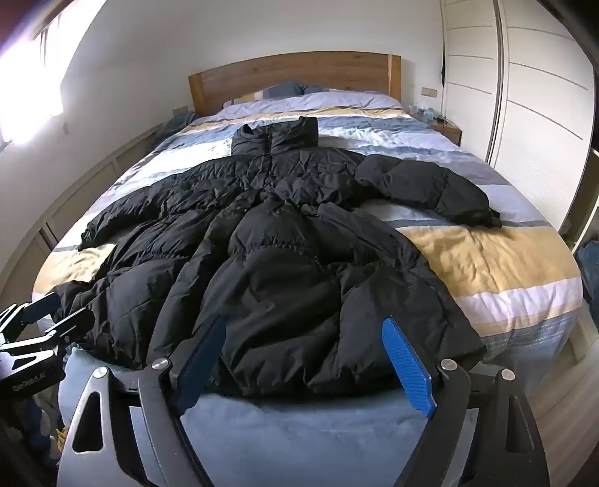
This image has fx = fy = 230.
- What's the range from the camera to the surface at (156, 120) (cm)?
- 160.4 centimetres
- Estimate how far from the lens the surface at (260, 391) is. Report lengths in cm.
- 18.3 centimetres
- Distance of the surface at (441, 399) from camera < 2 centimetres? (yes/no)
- No
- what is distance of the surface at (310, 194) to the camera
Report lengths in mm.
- 422 millimetres
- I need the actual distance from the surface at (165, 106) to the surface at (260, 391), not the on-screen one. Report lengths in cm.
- 246.4 centimetres
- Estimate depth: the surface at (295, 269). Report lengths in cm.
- 28.1 centimetres
